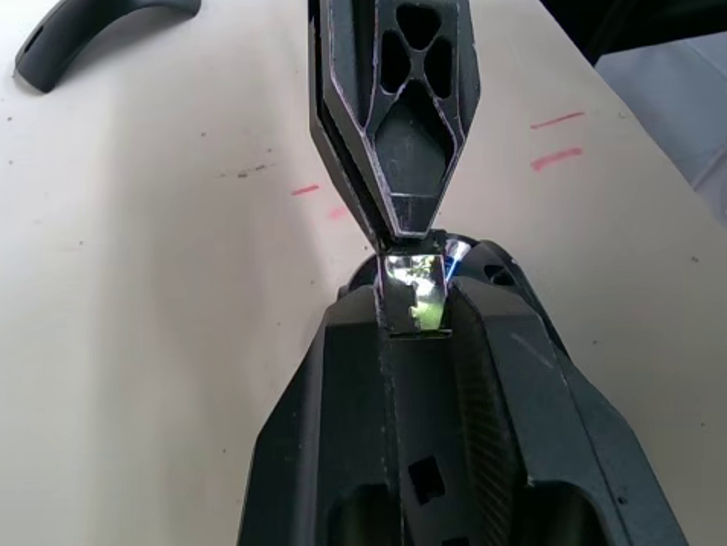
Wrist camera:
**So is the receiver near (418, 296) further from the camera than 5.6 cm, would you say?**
Yes

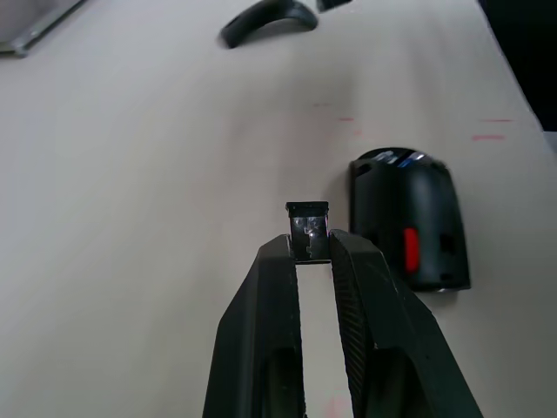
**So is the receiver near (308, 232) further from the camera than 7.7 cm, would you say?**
Yes

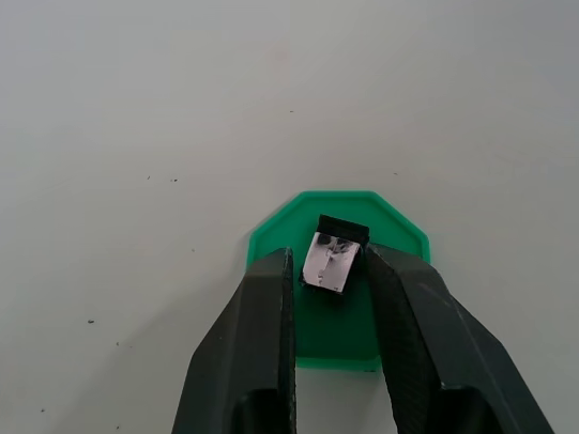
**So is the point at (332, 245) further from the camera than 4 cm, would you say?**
Yes

